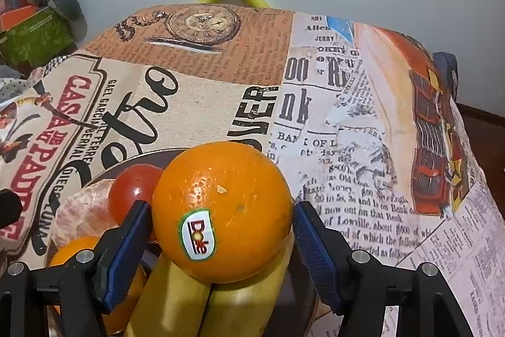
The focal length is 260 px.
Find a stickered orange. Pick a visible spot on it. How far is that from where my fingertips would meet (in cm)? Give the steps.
Where the fingertips would meet: pixel (222, 214), depth ≈ 12.9 cm
Stickered orange: pixel (222, 200), depth ≈ 9.5 cm
Ahead = object depth - fingertip depth = 9.5 - 12.9 = -3.4 cm
Right of the fingertips ≈ 0.0 cm
Down from the fingertips ≈ -1.5 cm
Distance = sqrt(ahead^2 + right^2 + down^2) = sqrt((-3.4)^2 + 0.0^2 + (-1.5)^2) = 3.7 cm
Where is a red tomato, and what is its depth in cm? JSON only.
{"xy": [135, 183], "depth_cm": 13.7}
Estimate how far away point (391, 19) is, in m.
0.892
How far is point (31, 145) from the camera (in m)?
0.241
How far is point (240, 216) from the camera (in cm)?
9.4
